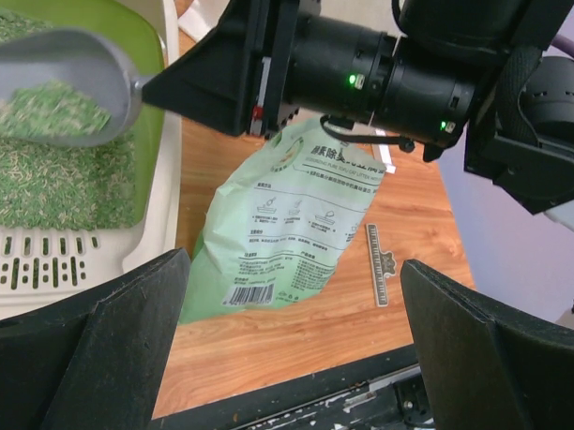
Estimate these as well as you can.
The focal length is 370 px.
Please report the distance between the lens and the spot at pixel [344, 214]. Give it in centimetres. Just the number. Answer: 42.5
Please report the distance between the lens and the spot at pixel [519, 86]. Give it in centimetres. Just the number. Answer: 17.8
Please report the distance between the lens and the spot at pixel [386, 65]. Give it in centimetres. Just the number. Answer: 20.3
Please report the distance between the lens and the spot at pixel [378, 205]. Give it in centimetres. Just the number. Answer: 70.8
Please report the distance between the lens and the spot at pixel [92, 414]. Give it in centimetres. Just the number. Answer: 8.3
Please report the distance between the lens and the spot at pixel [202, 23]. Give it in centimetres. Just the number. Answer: 58.8
